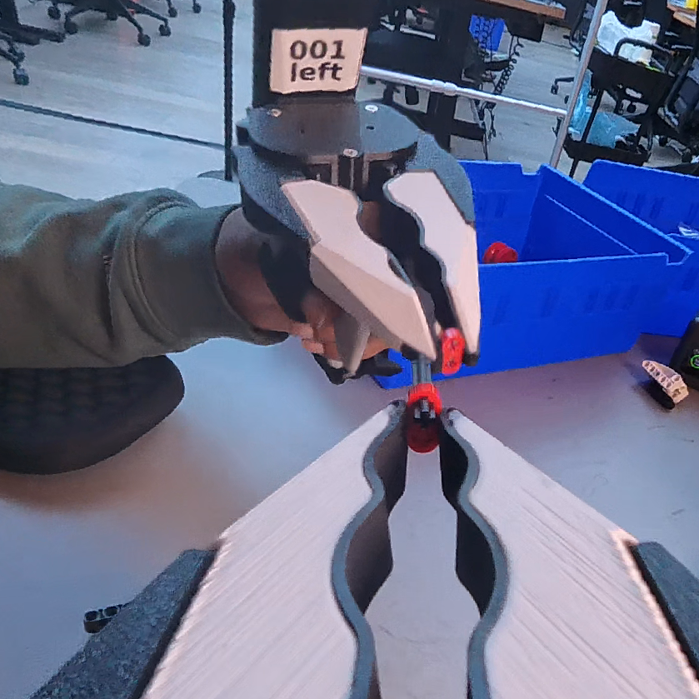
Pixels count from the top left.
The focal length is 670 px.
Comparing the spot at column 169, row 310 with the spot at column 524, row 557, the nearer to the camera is the spot at column 524, row 557.
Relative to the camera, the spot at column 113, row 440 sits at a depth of 40.3cm.
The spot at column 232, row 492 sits 39.5cm from the camera.
